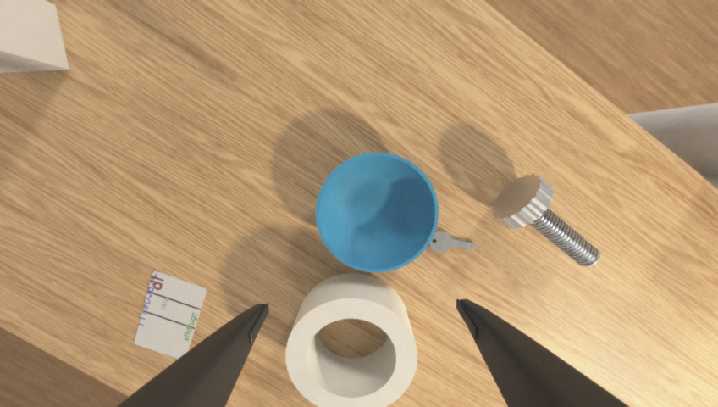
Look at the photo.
<question>gripper cam: up or down to line up with the card?</question>
<answer>down</answer>
<question>Align with the roll of tape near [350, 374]: left or right?</question>
<answer>left</answer>
<question>Do we move right or left to line up with the card?</question>
<answer>left</answer>
<question>distance left right from fingers to the key? [cm] Positive means left.</question>
<answer>-8.2</answer>
